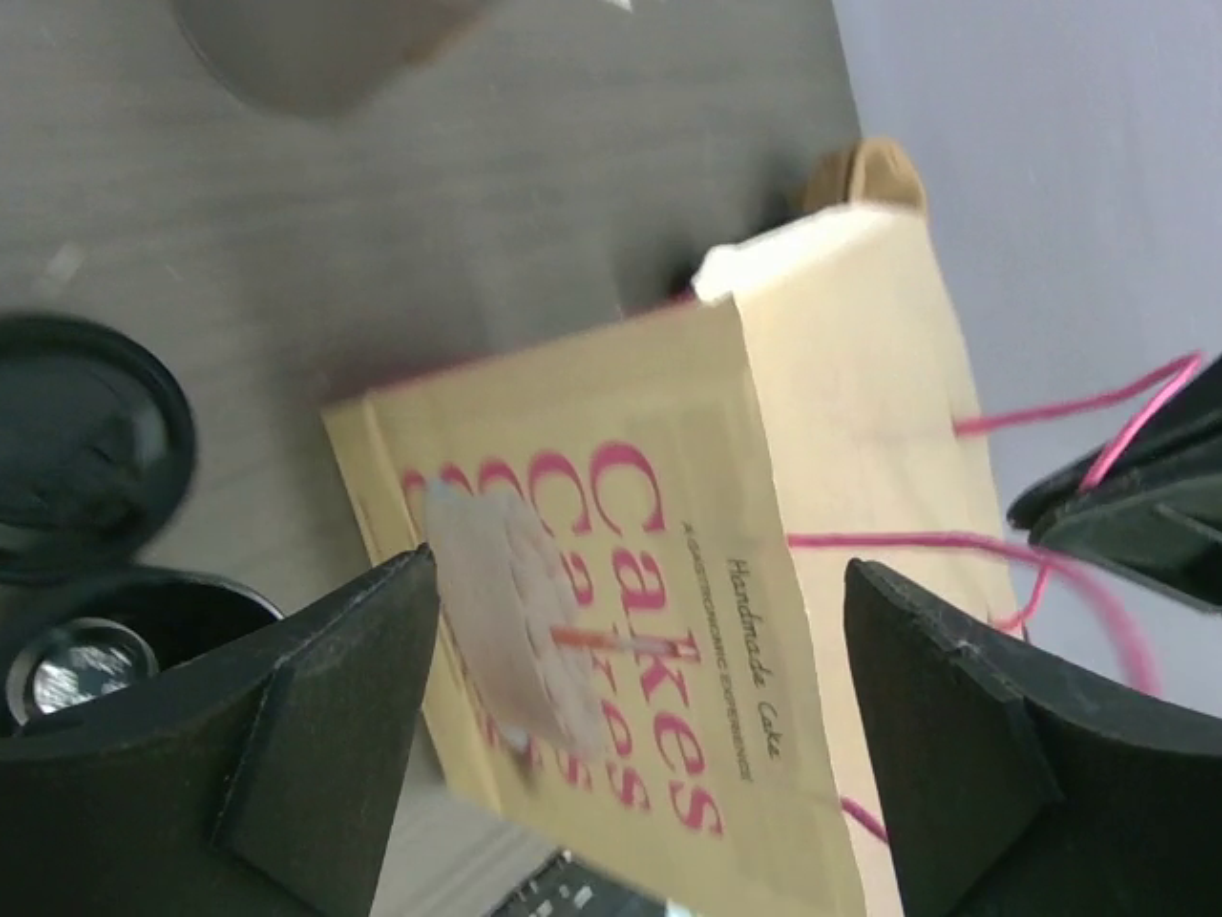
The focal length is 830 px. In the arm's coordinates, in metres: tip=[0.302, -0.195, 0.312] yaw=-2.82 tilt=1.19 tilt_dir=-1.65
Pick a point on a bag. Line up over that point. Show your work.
Bag: at (720, 425)
Going straight down, the gripper lands at: (180, 578)
Gap right in the picture ≈ 0.071 m
Gap up in the picture ≈ 0.041 m
Picture right, in the arm's axes = (cos(yaw), sin(yaw)) = (cos(-2.82), sin(-2.82)) = (-0.949, -0.316)
Picture up, in the arm's axes = (-sin(yaw), cos(yaw)) = (0.316, -0.949)
Move = gap right × picture right + gap up × picture up = 0.071 × (-0.949, -0.316) + 0.041 × (0.316, -0.949) = (-0.054, -0.061) m
Goal = tip + move = (0.302, -0.195) + (-0.054, -0.061) = (0.248, -0.256) m
Distance to move = √((-0.054)² + (-0.061)²) = 0.081 m
Lined up before the move (within 0.02 m)? 0.081 ≥ 0.02, so no
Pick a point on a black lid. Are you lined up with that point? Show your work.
Black lid: at (29, 430)
Going straight down, the gripper lands at: (180, 578)
Gap right in the picture ≈ -0.065 m
Gap up in the picture ≈ 0.050 m
Picture right, in the arm's axes = (cos(yaw), sin(yaw)) = (cos(-2.82), sin(-2.82)) = (-0.949, -0.316)
Picture up, in the arm's axes = (-sin(yaw), cos(yaw)) = (0.316, -0.949)
Move = gap right × picture right + gap up × picture up = -0.065 × (-0.949, -0.316) + 0.050 × (0.316, -0.949) = (0.077, -0.027) m
Goal = tip + move = (0.302, -0.195) + (0.077, -0.027) = (0.379, -0.222) m
Distance to move = √(0.077² + (-0.027)²) = 0.082 m
Lined up (within 0.02 m)? 0.082 ≥ 0.02, so no
